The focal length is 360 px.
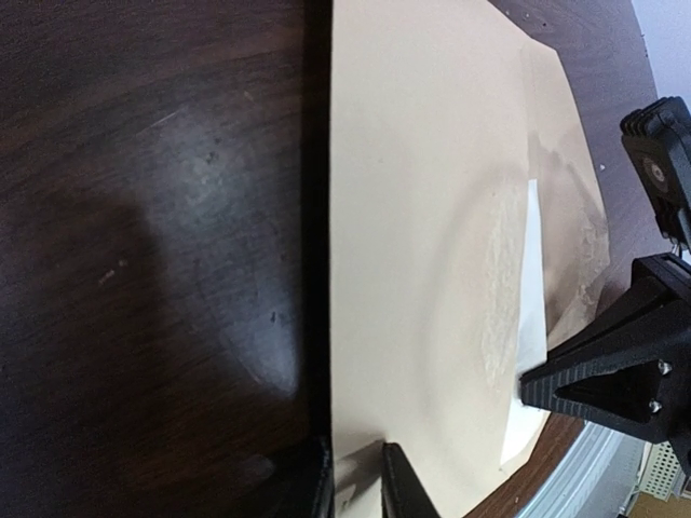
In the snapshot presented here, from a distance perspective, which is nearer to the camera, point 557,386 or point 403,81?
point 403,81

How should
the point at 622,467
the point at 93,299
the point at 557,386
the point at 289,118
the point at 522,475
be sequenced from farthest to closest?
1. the point at 622,467
2. the point at 522,475
3. the point at 557,386
4. the point at 289,118
5. the point at 93,299

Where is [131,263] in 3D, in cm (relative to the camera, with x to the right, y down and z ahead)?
(-4.6, -0.1, 6.5)

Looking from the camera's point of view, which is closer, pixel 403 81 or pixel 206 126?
pixel 206 126

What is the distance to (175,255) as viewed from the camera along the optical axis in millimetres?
70

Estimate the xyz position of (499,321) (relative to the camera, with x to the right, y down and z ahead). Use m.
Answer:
(0.057, 0.020, 0.135)

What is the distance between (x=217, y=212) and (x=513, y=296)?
0.116 meters

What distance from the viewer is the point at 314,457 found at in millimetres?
82

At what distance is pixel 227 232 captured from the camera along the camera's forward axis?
76 millimetres

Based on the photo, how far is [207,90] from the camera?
0.070 metres

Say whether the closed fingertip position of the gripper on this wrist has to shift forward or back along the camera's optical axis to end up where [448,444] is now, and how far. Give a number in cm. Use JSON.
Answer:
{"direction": "forward", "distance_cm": 3.2}

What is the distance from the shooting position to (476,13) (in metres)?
0.117

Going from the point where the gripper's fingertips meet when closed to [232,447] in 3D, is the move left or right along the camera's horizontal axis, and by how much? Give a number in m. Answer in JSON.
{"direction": "left", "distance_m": 0.031}

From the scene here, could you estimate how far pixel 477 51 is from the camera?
0.119 m

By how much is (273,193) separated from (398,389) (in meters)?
0.068

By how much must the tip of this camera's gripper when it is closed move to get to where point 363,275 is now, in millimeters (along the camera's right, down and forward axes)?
(1, -51, 3)

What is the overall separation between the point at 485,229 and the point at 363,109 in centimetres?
6.2

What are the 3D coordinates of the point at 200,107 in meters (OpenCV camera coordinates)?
(-0.034, -0.036, 0.069)

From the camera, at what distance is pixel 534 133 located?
5.63 inches

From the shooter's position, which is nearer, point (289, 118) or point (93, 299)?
point (93, 299)

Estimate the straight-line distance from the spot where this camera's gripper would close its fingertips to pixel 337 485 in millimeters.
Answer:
14

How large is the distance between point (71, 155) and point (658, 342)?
18.4 centimetres

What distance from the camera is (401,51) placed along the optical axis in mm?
98

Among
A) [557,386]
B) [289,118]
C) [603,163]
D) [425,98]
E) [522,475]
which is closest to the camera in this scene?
[289,118]

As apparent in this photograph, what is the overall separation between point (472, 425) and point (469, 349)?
0.114ft

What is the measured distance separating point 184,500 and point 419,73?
0.139 m

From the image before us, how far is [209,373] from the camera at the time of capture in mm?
76
